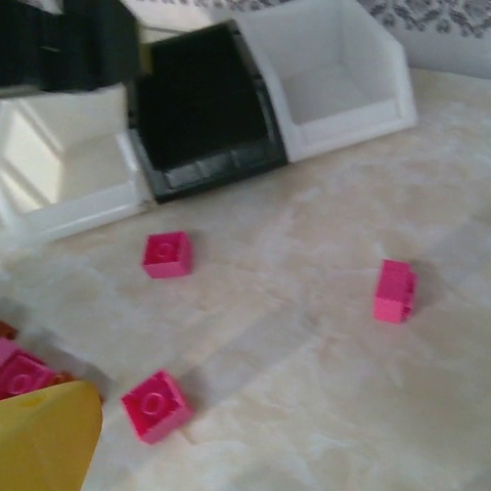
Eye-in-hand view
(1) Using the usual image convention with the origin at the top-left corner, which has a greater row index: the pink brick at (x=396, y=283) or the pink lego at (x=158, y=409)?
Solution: The pink lego
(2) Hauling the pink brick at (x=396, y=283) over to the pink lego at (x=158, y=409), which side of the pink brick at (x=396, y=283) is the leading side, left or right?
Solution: Left
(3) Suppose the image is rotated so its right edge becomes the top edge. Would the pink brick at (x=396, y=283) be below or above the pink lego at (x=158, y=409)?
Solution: Above
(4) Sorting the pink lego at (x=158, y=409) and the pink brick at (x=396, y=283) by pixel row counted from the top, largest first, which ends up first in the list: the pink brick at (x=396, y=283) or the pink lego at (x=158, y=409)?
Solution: The pink lego
